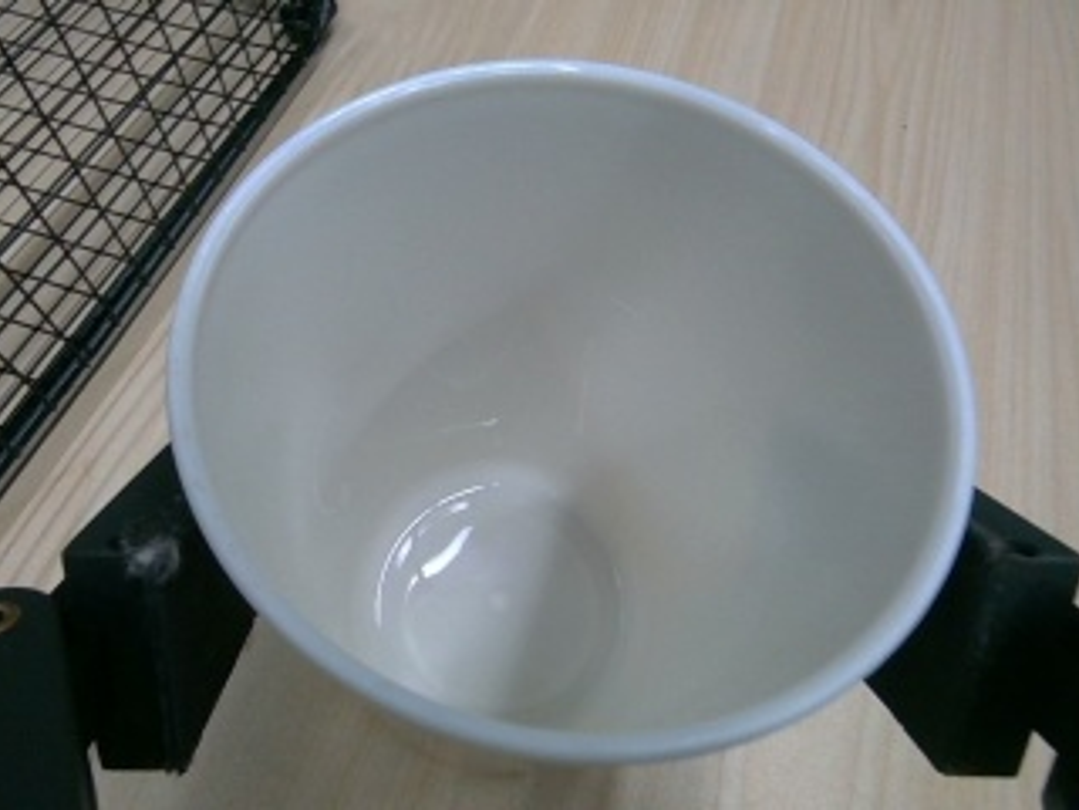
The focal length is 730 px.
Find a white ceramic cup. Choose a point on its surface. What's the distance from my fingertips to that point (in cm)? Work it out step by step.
Where the fingertips would meet: pixel (524, 454), depth ≈ 11.4 cm
White ceramic cup: pixel (507, 521), depth ≈ 14.0 cm
Forward = object depth - fingertip depth = 14.0 - 11.4 = 2.6 cm
Right of the fingertips ≈ -0.1 cm
Down from the fingertips ≈ 1.5 cm
Straight-line distance = √(forward² + right² + down²) = √(2.6² + (-0.1)² + 1.5²) = 3.0 cm
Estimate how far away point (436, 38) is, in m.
0.248
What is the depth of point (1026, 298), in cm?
19.6
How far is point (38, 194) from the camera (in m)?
0.206
